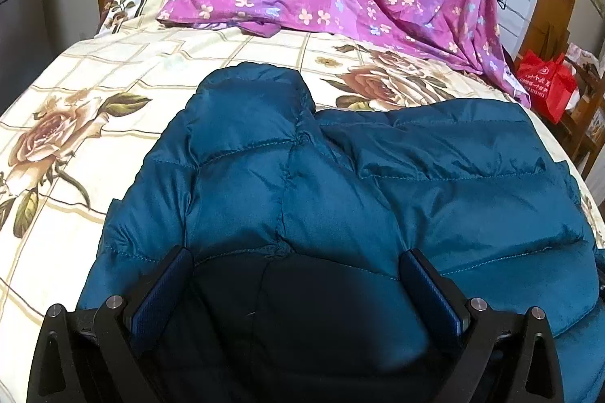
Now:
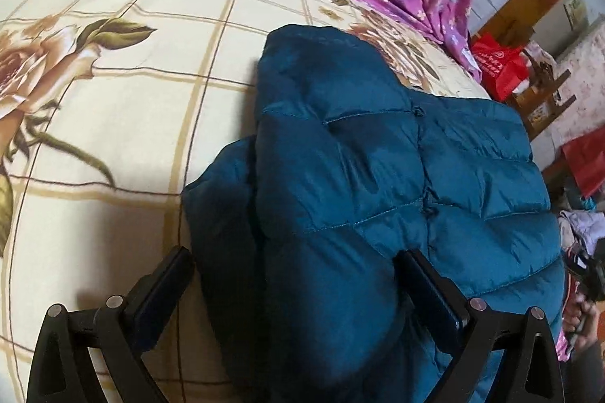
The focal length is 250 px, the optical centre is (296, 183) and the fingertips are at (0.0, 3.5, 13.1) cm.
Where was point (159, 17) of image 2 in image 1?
[158, 89]
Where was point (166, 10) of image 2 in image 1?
[165, 83]
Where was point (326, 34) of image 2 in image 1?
[233, 73]
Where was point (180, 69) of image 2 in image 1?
[155, 130]
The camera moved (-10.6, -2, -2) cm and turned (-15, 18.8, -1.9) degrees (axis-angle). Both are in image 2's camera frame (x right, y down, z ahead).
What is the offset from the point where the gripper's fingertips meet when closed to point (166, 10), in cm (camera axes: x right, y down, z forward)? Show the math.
In image 1: (165, 83)
Lens distortion: significant, but it mostly cancels in the depth
Without the rotation = (165, 83) rotated by (15, -18.8, 1.9) degrees = (-7, -65)
Shift in x = -7 - 166 = -173 px
Pixels from centre = -7 - 296 = -303 px
Depth = (focal length × move right - pixels from centre × move ahead) / shift = (250 × (-10.6) - (-303) × (-2)) / (-173) = (-2650 - 606) / (-173) = -3256 / (-173) = 18.8 cm
Right of the camera ≈ -13.6 cm
Down from the camera ≈ -18.1 cm
From the fingertips = (right, down, depth) - fingertips = (-13.6, -18.1, 18.8) - (0.0, 3.5, 13.1) = (-13.6, -21.6, 5.7) cm
If I closed now, would that point be between the fingertips? no
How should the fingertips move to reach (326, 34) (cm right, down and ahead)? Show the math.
In image 1: (233, 73)
Lens distortion: significant, but it mostly cancels in the depth
Without the rotation = (233, 73) rotated by (15, -18.8, 1.9) degrees = (116, -53)
Shift in x = 116 - 326 = -210 px
Pixels from centre = 116 - 296 = -180 px
Depth = (focal length × move right - pixels from centre × move ahead) / shift = (250 × (-10.6) - (-180) × (-2)) / (-210) = (-2650 - 360) / (-210) = -3010 / (-210) = 14.3 cm
Right of the camera ≈ 2.0 cm
Down from the camera ≈ -9.8 cm
From the fingertips = (right, down, depth) - fingertips = (2.0, -9.8, 14.3) - (0.0, 3.5, 13.1) = (2.0, -13.3, 1.2) cm
If I closed now, would that point be between the fingertips? no
